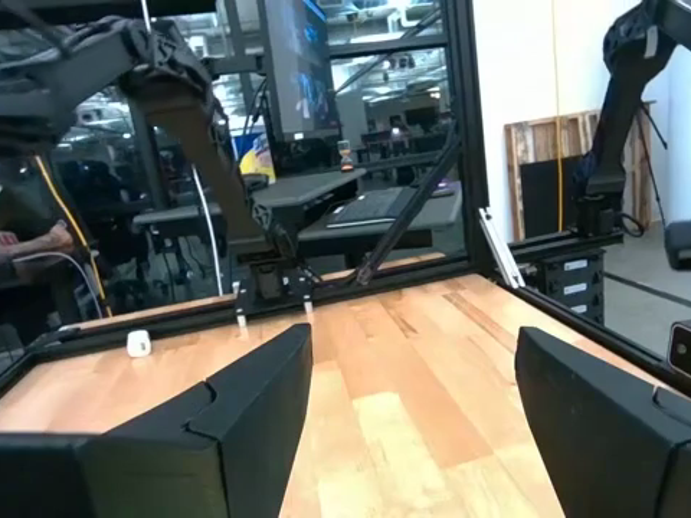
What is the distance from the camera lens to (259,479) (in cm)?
7.3

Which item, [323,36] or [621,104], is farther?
[323,36]

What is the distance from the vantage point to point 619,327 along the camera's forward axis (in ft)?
7.954

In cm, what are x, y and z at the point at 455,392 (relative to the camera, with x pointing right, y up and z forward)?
(11.3, -13.6, 46.9)

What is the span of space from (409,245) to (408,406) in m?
0.603

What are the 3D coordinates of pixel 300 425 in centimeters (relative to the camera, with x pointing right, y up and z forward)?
(-0.9, -3.4, 9.6)

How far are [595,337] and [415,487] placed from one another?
12.24 inches

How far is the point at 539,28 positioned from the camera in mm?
3107

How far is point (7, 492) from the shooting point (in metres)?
0.037

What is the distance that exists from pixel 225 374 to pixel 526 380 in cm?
6.2

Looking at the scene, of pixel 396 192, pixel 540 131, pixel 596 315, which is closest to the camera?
pixel 596 315

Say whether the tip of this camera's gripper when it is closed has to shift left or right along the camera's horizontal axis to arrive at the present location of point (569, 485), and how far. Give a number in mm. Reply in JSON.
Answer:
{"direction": "right", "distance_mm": 24}

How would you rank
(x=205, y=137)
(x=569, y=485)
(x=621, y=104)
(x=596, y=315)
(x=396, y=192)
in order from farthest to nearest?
(x=396, y=192)
(x=596, y=315)
(x=621, y=104)
(x=205, y=137)
(x=569, y=485)

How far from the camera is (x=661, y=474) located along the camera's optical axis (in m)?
0.057

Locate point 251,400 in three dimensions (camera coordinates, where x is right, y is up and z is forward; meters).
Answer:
(-0.014, -0.021, 0.069)

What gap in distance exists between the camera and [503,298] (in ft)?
2.270

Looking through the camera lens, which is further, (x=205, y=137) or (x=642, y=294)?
(x=642, y=294)

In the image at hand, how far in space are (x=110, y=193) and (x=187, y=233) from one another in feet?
7.094

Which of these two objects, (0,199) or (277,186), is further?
(277,186)

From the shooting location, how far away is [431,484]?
35.3 cm

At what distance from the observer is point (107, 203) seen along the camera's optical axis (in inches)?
117.94

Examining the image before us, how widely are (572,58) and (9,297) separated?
357.1cm

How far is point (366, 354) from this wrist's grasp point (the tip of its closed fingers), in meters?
0.484

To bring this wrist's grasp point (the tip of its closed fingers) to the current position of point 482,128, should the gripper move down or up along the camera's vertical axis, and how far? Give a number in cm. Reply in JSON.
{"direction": "up", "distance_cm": 23.6}

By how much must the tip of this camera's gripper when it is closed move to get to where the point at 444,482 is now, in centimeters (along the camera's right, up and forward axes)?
(6.1, -15.2, 24.3)

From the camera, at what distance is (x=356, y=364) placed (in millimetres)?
561

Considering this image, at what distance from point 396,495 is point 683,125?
3.727 meters
